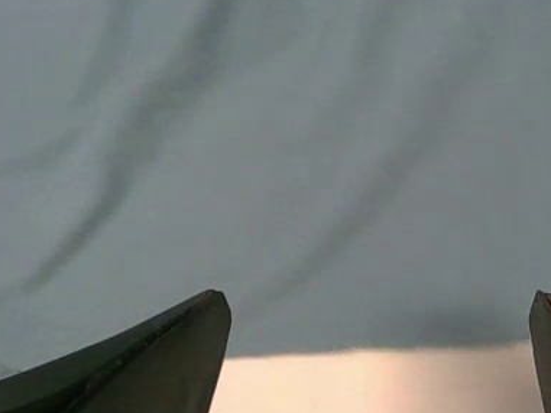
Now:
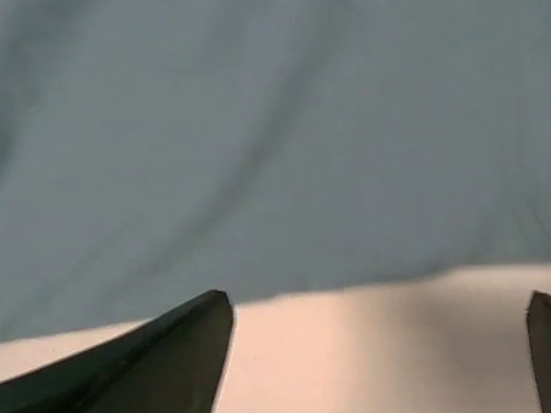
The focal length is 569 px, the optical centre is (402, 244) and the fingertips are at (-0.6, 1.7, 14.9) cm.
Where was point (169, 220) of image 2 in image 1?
[260, 274]
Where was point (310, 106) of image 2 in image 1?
[403, 187]
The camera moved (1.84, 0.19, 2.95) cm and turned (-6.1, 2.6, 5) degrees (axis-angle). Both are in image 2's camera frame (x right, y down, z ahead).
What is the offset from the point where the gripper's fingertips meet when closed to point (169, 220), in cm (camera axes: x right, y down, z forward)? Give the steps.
Same point in image 1: (260, 274)
Lens distortion: small
With the camera's turn undone = (260, 274) rotated by (6.1, -2.6, -5) degrees = (233, 227)
Shift in x = 233 - 169 = 64 px
Pixels from centre = 233 - 402 = -169 px
Depth = (focal length · move right - pixels from centre · move ahead) / shift = (569 · 1.84 - (-169) · 2.95) / 64 = (1046.96 - (-498.55)) / 64 = 1545.51 / 64 = 24.1 cm
Right of the camera = (x - centre x) · depth / focal length = (169 - 402) · 24.1 / 569 = -9.9 cm
Down from the camera = (y - centre y) · depth / focal length = (220 - 244) · 24.1 / 569 = -1.0 cm
Offset = (right, down, depth) - fingertips = (-9.9, -1.0, 24.1) - (-0.6, 1.7, 14.9) = (-9.3, -2.7, 9.2) cm
Is that point where the fingertips would close? no
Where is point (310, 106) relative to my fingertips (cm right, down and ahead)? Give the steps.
Same point in image 1: (403, 187)
Lens distortion: small
With the camera's turn undone = (403, 187) rotated by (6.1, -2.6, -5) degrees = (369, 126)
Shift in x = 369 - 310 = 59 px
Pixels from centre = 369 - 402 = -33 px
Depth = (focal length · move right - pixels from centre · move ahead) / shift = (569 · 1.84 - (-33) · 2.95) / 59 = (1046.96 - (-97.35)) / 59 = 1144.31 / 59 = 19.4 cm
Right of the camera = (x - centre x) · depth / focal length = (310 - 402) · 19.4 / 569 = -3.1 cm
Down from the camera = (y - centre y) · depth / focal length = (106 - 244) · 19.4 / 569 = -4.7 cm
Offset = (right, down, depth) - fingertips = (-3.1, -4.7, 19.4) - (-0.6, 1.7, 14.9) = (-2.5, -6.4, 4.5) cm
Is that point where the fingertips would close? no
